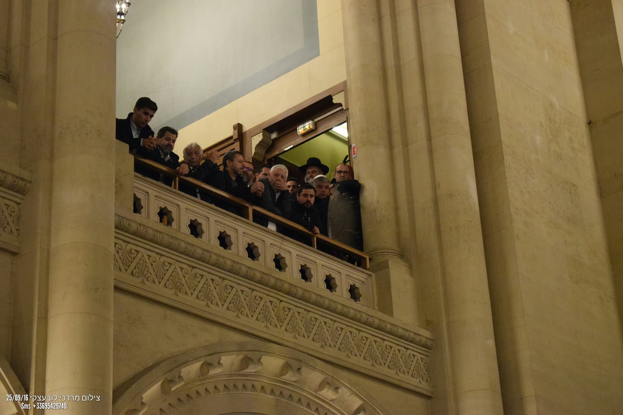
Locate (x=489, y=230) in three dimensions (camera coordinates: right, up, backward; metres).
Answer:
(1.86, -0.24, -12.40)

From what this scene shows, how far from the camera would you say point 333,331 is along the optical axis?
10781 millimetres

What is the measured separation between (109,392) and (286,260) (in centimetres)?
320

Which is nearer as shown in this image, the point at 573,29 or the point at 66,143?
the point at 66,143

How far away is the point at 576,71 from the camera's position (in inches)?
580

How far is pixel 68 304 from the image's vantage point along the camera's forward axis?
8.02 metres

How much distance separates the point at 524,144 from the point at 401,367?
3.18 metres

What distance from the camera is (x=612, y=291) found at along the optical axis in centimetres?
1344

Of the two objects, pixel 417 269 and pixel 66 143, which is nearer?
pixel 66 143

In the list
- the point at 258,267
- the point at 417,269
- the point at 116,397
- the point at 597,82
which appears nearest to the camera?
the point at 116,397

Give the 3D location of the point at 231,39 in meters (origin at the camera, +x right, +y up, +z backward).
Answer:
(-1.11, 2.34, -16.58)

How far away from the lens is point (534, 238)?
41.0 feet

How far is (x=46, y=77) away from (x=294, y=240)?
3027 millimetres

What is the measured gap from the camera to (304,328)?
10.5 meters

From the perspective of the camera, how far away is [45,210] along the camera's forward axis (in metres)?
8.45

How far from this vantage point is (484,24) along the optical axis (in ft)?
43.8

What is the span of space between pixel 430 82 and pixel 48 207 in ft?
17.7

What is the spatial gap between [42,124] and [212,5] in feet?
28.5

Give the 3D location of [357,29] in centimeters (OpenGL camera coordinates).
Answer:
(51, 196, -1310)

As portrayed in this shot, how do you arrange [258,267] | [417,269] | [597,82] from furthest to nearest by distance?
1. [597,82]
2. [417,269]
3. [258,267]

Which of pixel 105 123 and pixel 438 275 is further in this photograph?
pixel 438 275

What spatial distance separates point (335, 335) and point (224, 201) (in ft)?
5.18

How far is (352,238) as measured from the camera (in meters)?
12.3
